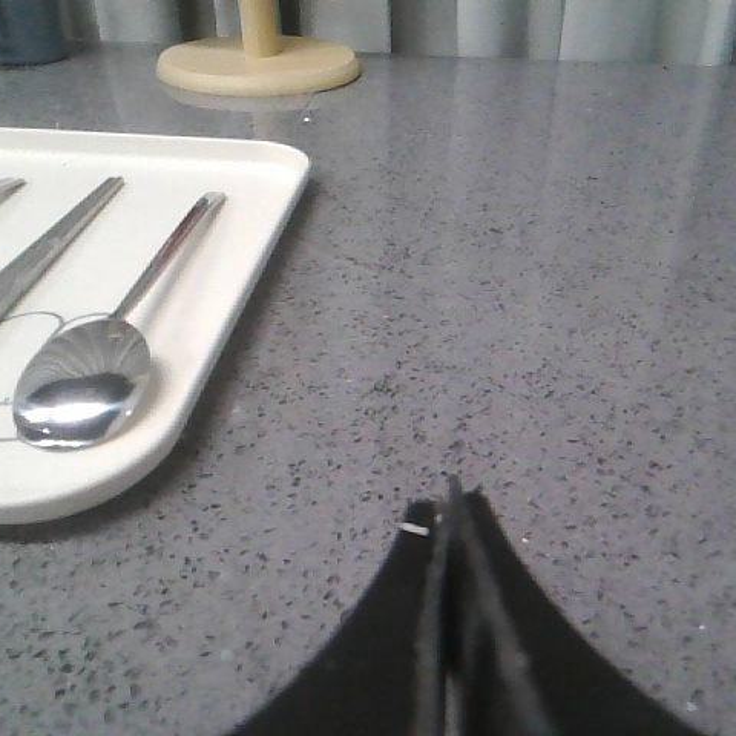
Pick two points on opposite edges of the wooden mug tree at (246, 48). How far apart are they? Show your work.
Actual size ≈ 13.6 cm
Edges: (169, 48), (348, 48)
Size in pixels = 348 - 169 = 179 px
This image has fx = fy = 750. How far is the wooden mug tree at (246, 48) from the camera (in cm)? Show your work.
Depth = focal length × actual size / size in pixels = 750 × 13.6 / 179 = 57.0 cm
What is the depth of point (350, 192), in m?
0.384
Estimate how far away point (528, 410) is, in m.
0.236
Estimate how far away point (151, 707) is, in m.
0.153
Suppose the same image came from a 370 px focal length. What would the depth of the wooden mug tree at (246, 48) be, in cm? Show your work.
Depth = focal length × actual size / size in pixels = 370 × 13.6 / 179 = 28.1 cm
